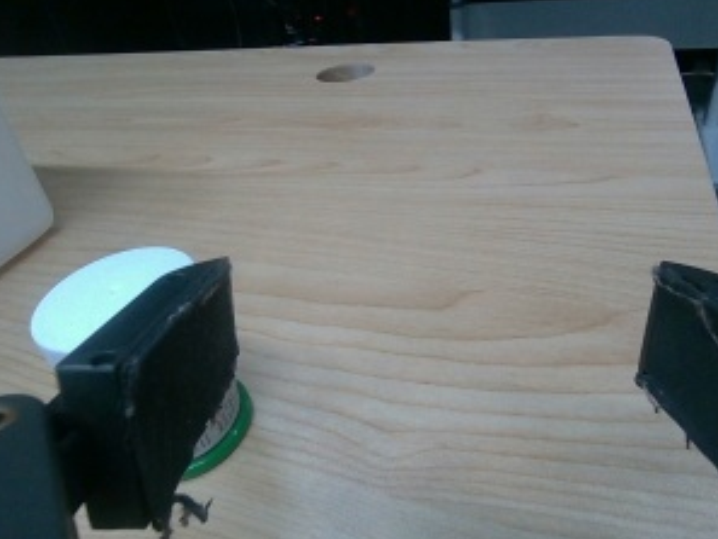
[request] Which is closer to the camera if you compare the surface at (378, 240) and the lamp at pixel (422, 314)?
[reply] Not in this picture
[request] Is it the case that the surface at (392, 259) lies farther from the camera than the small white-capped jar at pixel (100, 293)? Answer yes or no.
[reply] Yes
[request] Taking depth into account, what's the distance between the surface at (605, 528) and the surface at (344, 368)? (in cm)
[reply] 8.8 cm
